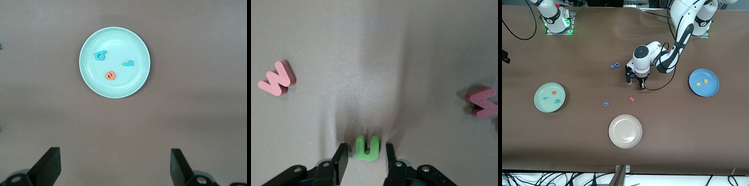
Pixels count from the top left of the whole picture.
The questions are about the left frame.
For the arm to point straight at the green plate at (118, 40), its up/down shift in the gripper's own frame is 139 millimeters up.
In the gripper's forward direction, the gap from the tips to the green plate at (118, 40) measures 384 millimeters.
